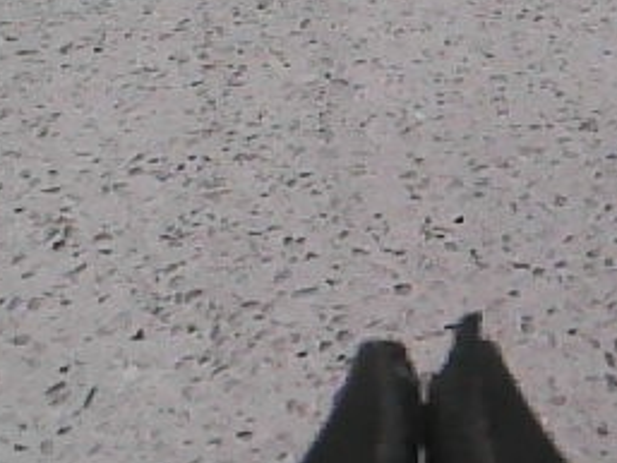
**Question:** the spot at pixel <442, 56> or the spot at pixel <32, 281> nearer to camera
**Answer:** spot at pixel <32, 281>

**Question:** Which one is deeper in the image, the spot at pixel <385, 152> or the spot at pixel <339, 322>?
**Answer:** spot at pixel <385, 152>

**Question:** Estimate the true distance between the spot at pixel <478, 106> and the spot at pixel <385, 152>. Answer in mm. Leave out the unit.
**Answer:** 24

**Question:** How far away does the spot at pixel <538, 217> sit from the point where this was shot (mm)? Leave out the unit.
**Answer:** 209

